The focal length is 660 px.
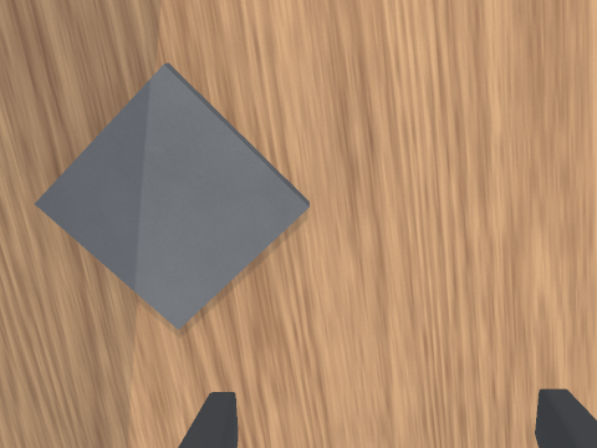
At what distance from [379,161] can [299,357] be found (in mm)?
81

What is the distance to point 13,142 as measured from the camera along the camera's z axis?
0.744 ft

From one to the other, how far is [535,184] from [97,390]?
0.593 ft

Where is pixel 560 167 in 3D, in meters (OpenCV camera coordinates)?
(0.090, -0.020, 0.225)

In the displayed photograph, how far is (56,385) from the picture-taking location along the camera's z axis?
0.839ft

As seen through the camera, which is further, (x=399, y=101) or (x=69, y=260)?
(x=69, y=260)

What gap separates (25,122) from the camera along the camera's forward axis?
0.737 ft

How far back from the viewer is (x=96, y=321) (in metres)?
0.247

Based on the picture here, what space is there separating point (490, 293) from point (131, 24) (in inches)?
6.15

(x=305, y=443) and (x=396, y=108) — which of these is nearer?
(x=396, y=108)

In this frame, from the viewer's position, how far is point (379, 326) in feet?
0.804

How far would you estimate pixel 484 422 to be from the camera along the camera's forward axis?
25.7 centimetres

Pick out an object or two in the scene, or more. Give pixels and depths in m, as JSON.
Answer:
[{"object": "tile", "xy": [173, 198], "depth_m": 0.224}]

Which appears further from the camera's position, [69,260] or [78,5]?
[69,260]

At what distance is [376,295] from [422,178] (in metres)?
0.047

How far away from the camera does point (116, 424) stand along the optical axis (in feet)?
0.855

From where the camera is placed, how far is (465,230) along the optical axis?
233 millimetres

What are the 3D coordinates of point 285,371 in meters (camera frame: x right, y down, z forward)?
(-0.005, 0.057, 0.252)
